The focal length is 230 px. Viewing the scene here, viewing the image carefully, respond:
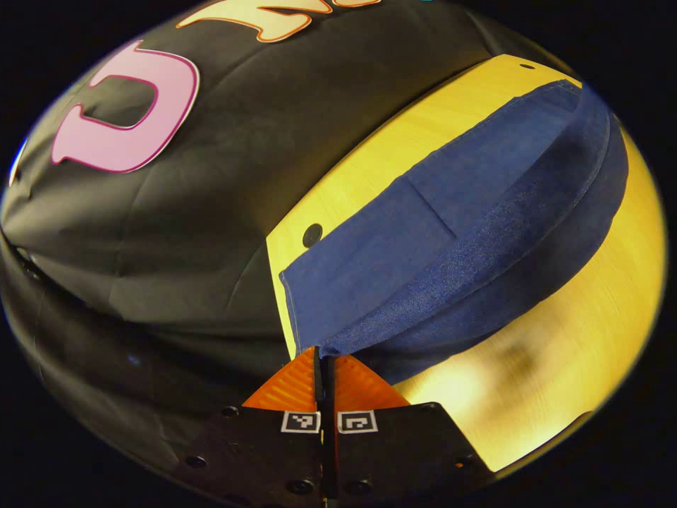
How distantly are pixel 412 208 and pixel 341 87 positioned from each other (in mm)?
340

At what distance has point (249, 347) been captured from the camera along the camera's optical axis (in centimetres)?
72.2

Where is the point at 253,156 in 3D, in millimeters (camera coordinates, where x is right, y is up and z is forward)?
(-181, 240, 422)

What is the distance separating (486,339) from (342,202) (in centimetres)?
37.8

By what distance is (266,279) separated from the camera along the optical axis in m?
0.71

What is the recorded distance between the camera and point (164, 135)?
0.27 meters

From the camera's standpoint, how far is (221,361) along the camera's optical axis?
0.60 meters

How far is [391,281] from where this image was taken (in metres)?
0.30

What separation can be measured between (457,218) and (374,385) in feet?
0.84

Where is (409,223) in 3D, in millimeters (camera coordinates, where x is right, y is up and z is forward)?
(103, 50, 313)

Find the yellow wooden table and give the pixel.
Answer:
[547,367]

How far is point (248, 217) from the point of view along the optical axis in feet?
1.80

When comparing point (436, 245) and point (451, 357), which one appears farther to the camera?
point (436, 245)

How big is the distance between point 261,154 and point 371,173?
0.24 m

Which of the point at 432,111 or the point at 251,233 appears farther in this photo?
the point at 251,233

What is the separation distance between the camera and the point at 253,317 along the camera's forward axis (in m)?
0.77

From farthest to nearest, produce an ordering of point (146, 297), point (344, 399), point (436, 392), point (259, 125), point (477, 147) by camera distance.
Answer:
point (146, 297) → point (259, 125) → point (477, 147) → point (436, 392) → point (344, 399)

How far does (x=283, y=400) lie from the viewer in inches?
2.90
